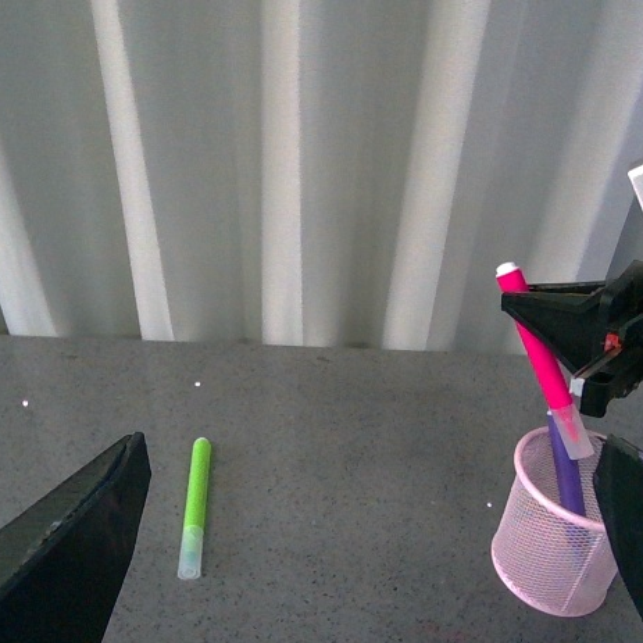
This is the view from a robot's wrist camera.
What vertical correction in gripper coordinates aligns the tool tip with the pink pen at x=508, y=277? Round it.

5 cm down

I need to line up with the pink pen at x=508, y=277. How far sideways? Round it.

10 cm right

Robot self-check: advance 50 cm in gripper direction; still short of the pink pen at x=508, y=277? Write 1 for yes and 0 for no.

0

